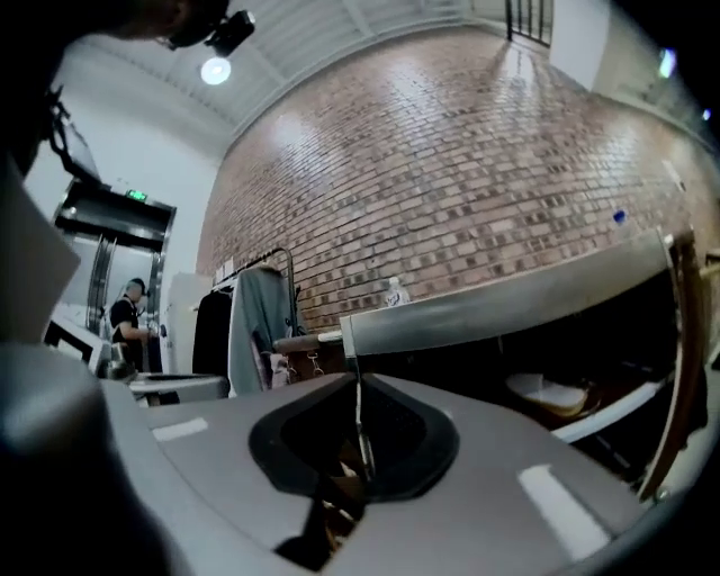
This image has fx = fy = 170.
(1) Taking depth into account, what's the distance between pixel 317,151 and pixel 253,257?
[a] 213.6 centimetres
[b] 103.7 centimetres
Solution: [b]
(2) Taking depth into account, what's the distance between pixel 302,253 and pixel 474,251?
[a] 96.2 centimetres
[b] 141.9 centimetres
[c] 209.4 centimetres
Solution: [a]
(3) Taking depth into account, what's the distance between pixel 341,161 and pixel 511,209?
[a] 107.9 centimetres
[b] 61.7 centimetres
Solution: [a]
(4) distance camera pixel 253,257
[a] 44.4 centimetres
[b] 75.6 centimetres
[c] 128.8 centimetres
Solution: [c]
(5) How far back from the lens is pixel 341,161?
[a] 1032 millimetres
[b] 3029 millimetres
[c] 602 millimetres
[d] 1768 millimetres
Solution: [a]
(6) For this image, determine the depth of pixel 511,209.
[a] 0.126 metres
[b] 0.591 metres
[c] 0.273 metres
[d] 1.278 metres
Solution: [b]
